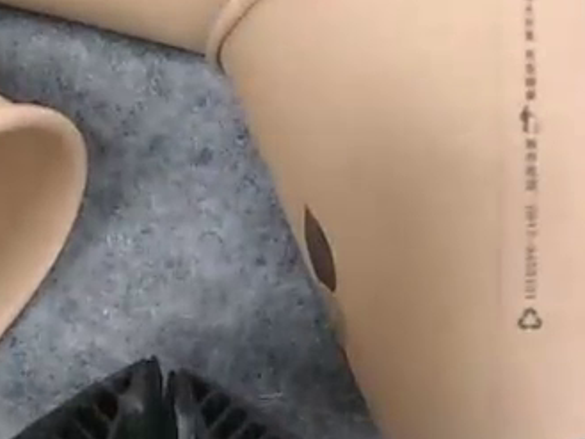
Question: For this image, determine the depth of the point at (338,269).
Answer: Close to 0.140 metres.

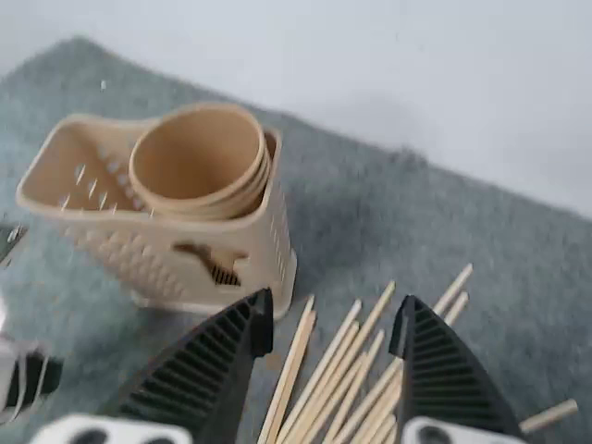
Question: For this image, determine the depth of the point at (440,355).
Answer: Close to 0.097 metres.

